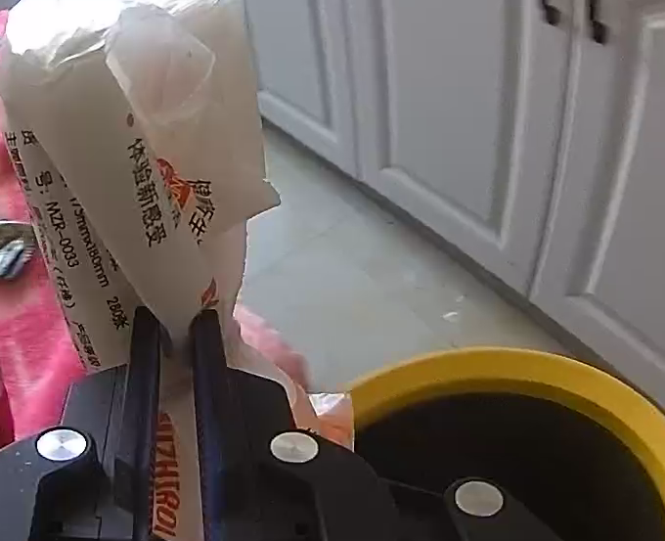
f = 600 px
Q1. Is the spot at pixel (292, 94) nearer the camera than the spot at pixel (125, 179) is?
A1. no

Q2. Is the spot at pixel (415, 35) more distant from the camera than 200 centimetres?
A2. no

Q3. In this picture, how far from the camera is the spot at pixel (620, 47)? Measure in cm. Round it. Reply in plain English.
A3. Its depth is about 54 centimetres.

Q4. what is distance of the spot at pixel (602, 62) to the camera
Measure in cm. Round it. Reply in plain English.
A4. About 57 centimetres.

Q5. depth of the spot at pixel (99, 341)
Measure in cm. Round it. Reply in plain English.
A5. Estimated at 12 centimetres.

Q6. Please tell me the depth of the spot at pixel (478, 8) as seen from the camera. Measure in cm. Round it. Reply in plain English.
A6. That's 66 centimetres.

